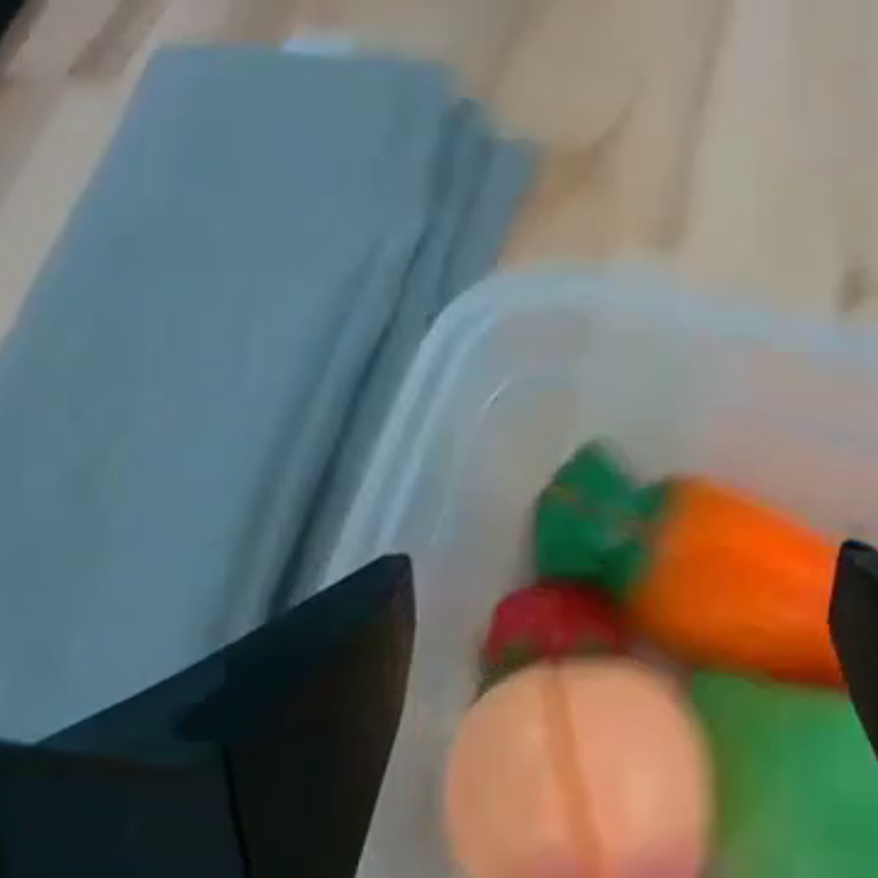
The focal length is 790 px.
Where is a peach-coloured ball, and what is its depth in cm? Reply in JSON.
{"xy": [576, 779], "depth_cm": 14.0}
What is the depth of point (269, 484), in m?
0.197
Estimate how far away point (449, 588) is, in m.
0.199
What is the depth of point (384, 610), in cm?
9.0
